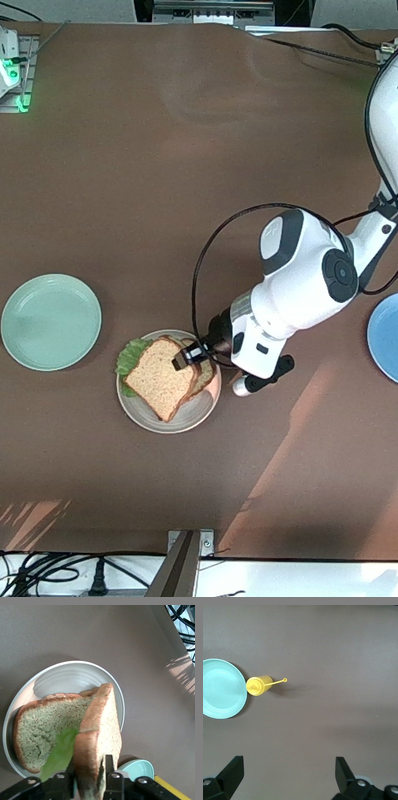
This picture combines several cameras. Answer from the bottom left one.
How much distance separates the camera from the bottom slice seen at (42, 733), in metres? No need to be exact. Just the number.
0.22

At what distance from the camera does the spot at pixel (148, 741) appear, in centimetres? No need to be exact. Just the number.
43

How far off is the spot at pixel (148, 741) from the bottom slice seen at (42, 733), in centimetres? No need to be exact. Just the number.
31

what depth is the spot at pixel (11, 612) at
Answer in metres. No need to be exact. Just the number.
0.19

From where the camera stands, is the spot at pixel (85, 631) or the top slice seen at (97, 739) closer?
top slice seen at (97, 739)

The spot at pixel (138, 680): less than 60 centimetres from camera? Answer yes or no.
yes

